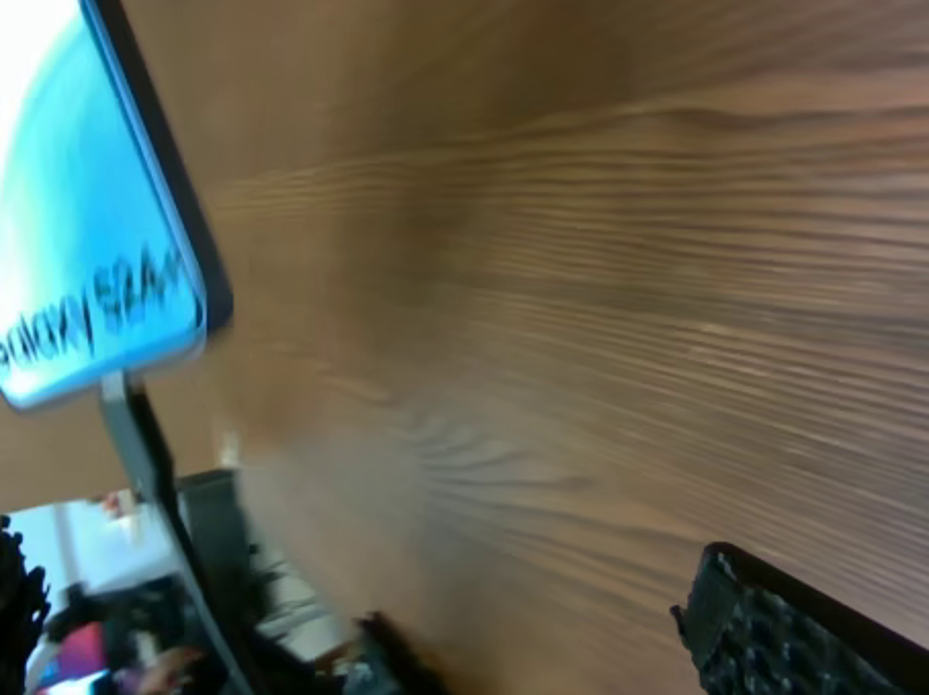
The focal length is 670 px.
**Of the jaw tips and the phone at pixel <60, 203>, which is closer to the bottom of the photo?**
The jaw tips.

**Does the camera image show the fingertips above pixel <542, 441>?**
No.

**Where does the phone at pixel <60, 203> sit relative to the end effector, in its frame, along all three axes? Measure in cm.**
5.6 centimetres left, 4.3 centimetres up, 4.3 centimetres forward.

